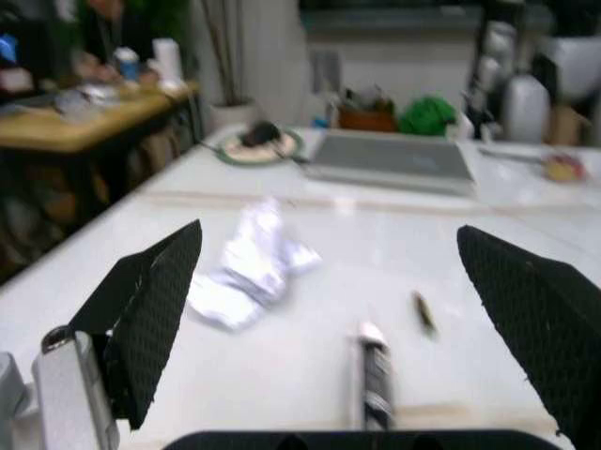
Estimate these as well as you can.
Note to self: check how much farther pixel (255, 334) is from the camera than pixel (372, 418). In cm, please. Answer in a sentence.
Behind pixel (372, 418), at a greater camera distance, sits pixel (255, 334), by 10.5 centimetres.
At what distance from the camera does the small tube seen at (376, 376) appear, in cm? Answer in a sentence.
The photo places the small tube seen at (376, 376) at a depth of 25.6 centimetres.
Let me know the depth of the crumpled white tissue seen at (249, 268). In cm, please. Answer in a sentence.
Along the camera's viewing axis, the crumpled white tissue seen at (249, 268) is 36.5 centimetres out.
